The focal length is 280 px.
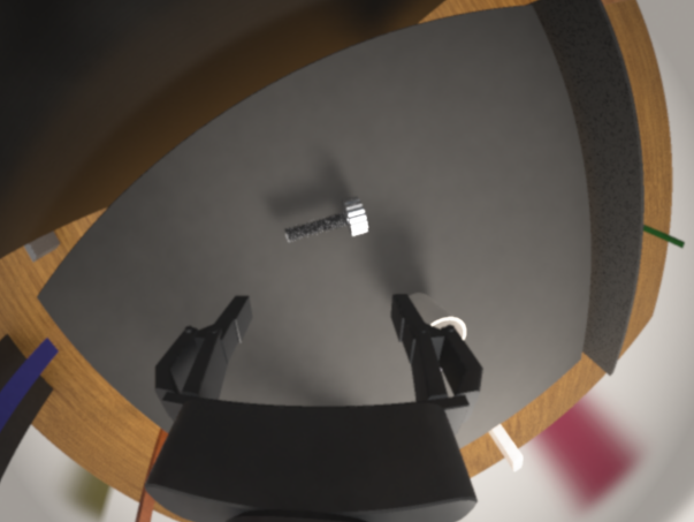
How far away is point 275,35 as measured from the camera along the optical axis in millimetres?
365

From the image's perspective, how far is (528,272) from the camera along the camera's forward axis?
1.601 ft

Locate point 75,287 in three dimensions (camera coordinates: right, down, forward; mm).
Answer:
(-466, 45, 325)

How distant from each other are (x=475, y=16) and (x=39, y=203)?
0.78 metres

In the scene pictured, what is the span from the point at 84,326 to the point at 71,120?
0.36m

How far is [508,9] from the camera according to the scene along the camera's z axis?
0.953 ft

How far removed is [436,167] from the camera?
1.236 feet

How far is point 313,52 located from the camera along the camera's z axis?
560 millimetres

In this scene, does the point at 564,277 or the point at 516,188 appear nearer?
the point at 516,188

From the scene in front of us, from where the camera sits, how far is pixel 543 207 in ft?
1.45

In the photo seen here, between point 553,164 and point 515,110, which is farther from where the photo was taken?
point 553,164

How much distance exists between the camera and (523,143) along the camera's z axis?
386 millimetres

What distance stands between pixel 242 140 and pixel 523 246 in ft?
1.64

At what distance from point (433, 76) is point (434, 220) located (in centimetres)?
21.3

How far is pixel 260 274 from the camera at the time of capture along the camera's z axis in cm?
38.6

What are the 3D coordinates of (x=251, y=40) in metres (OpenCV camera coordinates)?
(-0.151, -0.354, 0.341)

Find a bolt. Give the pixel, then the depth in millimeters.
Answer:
(335, 221), 349 millimeters

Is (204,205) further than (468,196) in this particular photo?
No
